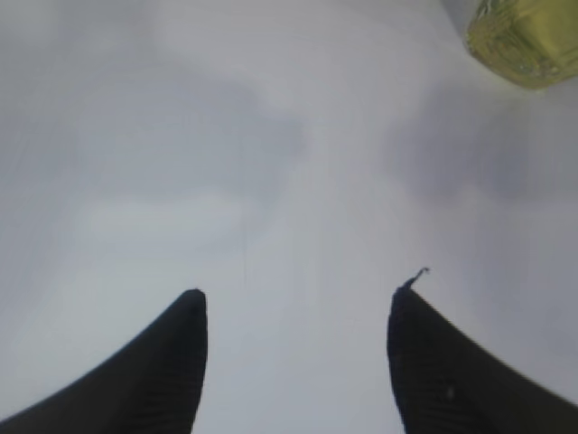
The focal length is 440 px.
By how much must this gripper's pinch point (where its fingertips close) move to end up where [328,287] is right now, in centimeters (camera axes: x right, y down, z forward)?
(2.1, 1.9, 14.1)

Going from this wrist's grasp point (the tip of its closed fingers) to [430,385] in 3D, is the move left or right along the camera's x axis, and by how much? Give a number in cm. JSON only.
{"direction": "right", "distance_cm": 2.6}

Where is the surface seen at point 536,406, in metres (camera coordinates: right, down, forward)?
(0.038, 0.031, 0.068)

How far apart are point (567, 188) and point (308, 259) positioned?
154mm

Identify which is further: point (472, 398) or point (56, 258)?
point (56, 258)

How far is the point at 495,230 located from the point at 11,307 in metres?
0.286

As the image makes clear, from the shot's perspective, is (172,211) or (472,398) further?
(172,211)

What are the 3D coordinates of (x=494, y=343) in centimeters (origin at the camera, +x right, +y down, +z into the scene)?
(12.1, 8.3, 26.4)

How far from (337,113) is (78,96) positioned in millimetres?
148

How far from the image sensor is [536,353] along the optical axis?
26.4cm

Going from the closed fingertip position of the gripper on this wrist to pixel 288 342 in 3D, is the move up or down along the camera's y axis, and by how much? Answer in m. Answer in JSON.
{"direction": "down", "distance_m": 0.051}

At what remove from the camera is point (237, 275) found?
261mm

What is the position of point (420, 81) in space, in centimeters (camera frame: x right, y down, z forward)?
(7.5, -6.8, 25.3)

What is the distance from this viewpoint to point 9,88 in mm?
254

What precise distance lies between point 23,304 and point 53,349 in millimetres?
32

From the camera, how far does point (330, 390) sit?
0.266 meters

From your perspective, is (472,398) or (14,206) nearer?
(472,398)

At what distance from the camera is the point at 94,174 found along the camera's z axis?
257 millimetres

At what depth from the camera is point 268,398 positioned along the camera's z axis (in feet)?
0.873

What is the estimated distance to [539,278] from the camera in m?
0.261

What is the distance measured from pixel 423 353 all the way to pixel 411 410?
18 mm

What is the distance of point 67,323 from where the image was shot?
26.3cm

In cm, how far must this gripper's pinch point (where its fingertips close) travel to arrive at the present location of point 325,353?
15.6

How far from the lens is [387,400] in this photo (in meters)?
0.266

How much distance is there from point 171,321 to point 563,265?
0.246m
